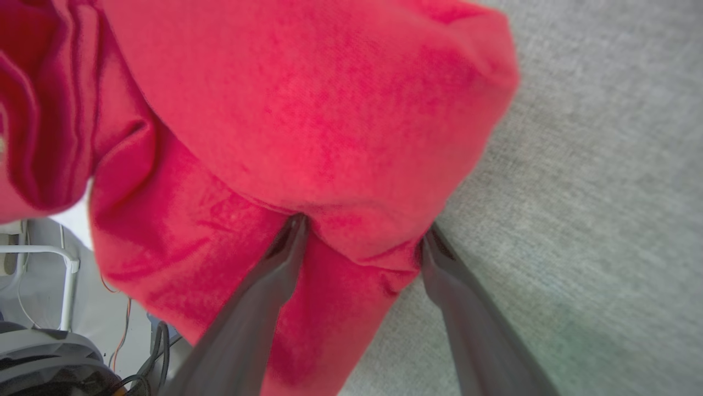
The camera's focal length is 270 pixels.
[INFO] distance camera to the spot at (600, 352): 6.4 centimeters
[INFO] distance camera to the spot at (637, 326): 5.9 centimeters
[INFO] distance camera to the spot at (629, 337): 6.0 centimeters
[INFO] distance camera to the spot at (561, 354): 6.9 centimeters
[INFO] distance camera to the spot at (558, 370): 7.0 centimeters
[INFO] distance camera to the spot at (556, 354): 7.0 centimeters
